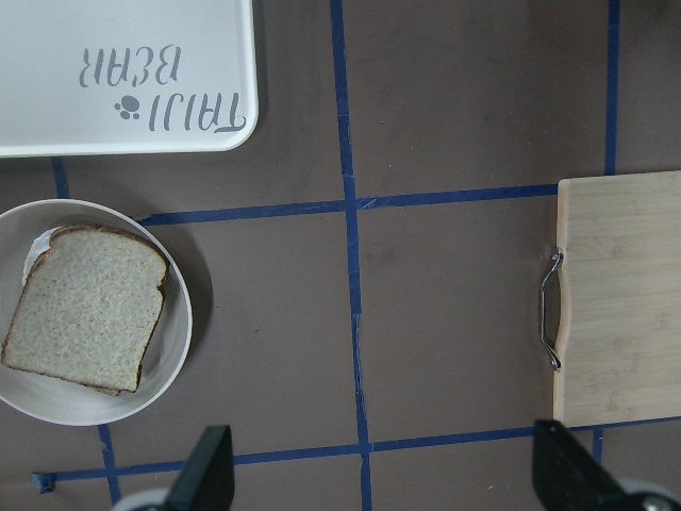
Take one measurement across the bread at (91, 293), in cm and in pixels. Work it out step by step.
Physical size ≈ 13.4 cm
Edge pixels: (66, 379), (112, 228)
Size in the image = √((112 − 66)² + (379 − 228)²) = 158 px
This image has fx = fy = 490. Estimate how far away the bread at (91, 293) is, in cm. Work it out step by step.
Depth = focal length × physical size ÷ size in the image = 490 × 13.4 ÷ 158 = 41.6 cm
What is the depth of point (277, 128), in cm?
42.1
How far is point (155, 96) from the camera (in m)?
0.41
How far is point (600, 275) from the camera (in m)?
0.45
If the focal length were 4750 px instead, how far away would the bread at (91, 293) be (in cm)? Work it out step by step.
Depth = focal length × physical size ÷ size in the image = 4750 × 13.4 ÷ 158 = 402.8 cm
